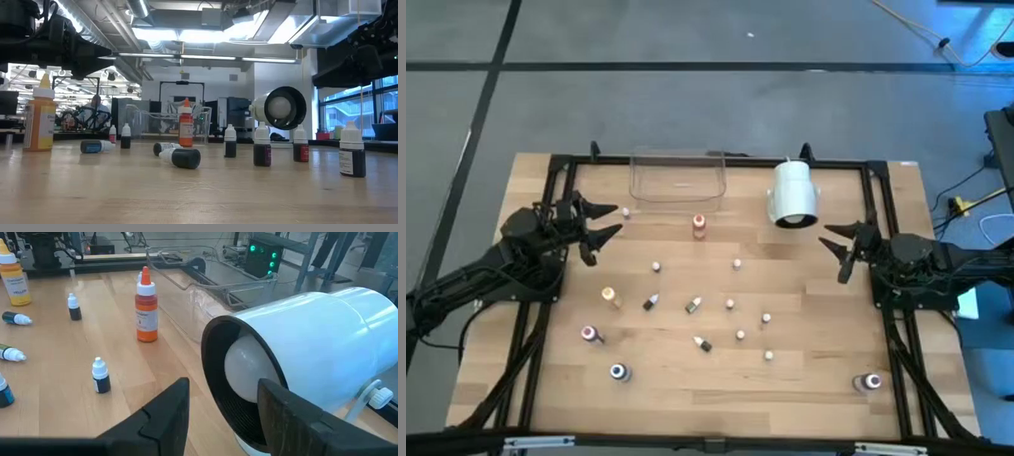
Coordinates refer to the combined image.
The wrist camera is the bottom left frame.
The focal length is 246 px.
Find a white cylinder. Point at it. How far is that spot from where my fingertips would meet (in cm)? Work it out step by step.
Where the fingertips would meet: at (221, 392), depth ~ 10.9 cm
White cylinder: at (313, 344), depth ~ 15.7 cm
Ahead = object depth - fingertip depth = 15.7 - 10.9 = 4.8 cm
Right of the fingertips ~ 6.4 cm
Down from the fingertips ~ -2.3 cm
Straight-line distance = sqrt(ahead**2 + right**2 + down**2) = sqrt(4.8**2 + 6.4**2 + (-2.3)**2) = 8.3 cm
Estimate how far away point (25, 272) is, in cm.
57.2
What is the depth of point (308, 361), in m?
0.151
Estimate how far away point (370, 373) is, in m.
0.182
